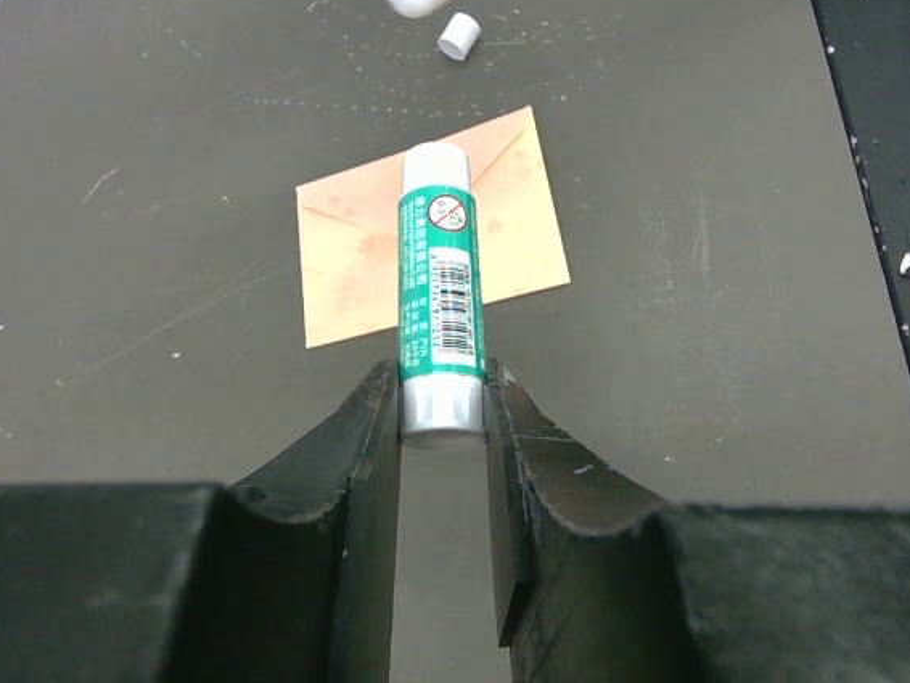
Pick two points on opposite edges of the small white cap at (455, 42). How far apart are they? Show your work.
Physical size ≈ 2.7 cm
Edge pixels: (447, 56), (472, 18)
Size in the image = sqrt((472 - 447)^2 + (56 - 18)^2) = 45 px
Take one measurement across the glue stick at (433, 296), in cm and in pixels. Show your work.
Physical size ≈ 1.8 cm
Edge pixels: (399, 296), (479, 296)
Size in the image = 479 - 399 = 80 px
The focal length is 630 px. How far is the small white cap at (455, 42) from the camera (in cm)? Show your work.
Distance from the camera = focal length * physical size / size in the image = 630 * 2.7 / 45 = 37.8 cm
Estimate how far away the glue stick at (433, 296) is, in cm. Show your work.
Distance from the camera = focal length * physical size / size in the image = 630 * 1.8 / 80 = 14.2 cm
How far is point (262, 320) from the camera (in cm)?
39.7
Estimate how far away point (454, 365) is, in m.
0.130
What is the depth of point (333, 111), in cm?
42.8
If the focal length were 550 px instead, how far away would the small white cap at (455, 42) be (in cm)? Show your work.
Distance from the camera = focal length * physical size / size in the image = 550 * 2.7 / 45 = 33.0 cm
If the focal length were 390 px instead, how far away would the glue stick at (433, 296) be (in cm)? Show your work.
Distance from the camera = focal length * physical size / size in the image = 390 * 1.8 / 80 = 8.8 cm
